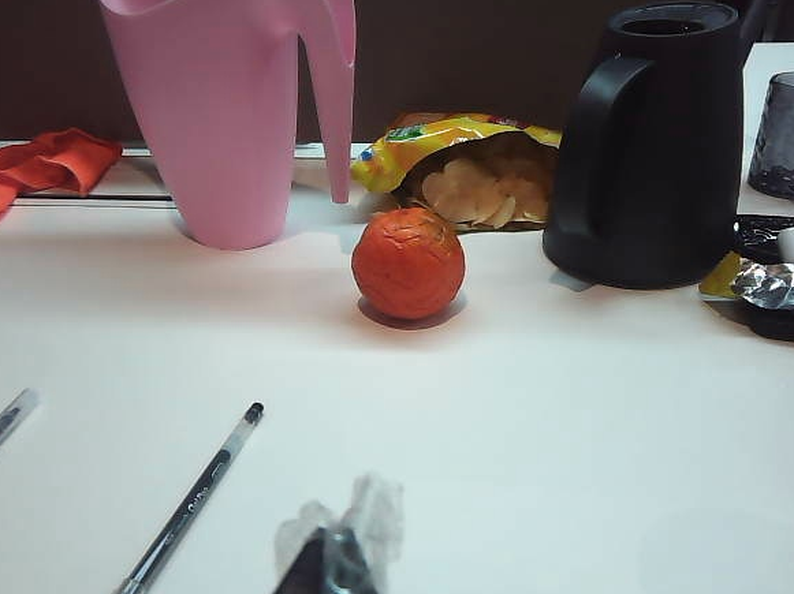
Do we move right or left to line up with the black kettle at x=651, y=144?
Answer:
Easy: right.
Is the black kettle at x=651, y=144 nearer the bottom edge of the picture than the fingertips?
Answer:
No.
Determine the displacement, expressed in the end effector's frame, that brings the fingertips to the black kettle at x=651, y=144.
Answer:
Move the gripper 0.166 m to the right, 0.041 m down and 0.329 m forward.
